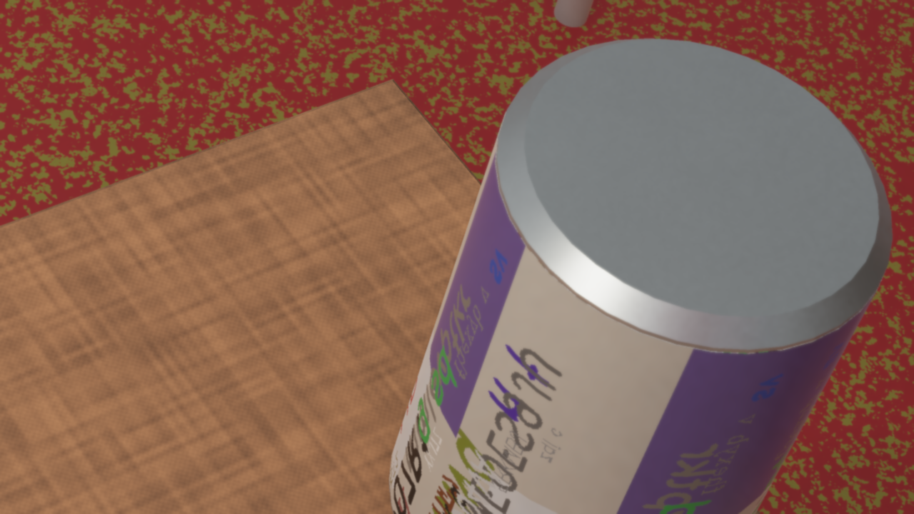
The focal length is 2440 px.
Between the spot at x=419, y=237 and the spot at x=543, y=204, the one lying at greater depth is the spot at x=419, y=237.
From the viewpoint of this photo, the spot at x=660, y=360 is 42.0 cm away.
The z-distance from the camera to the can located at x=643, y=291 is 41.5 cm.
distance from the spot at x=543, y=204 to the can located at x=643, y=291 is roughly 2.4 cm
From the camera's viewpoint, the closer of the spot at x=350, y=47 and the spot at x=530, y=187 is the spot at x=530, y=187.
